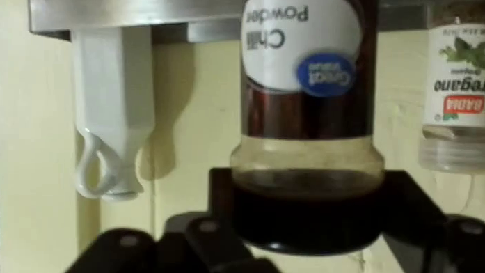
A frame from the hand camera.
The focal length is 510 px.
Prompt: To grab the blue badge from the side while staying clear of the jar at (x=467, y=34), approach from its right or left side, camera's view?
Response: left

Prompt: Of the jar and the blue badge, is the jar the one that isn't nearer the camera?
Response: yes

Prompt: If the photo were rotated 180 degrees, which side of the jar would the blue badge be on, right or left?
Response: right

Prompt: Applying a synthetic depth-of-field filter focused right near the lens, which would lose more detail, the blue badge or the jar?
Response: the jar

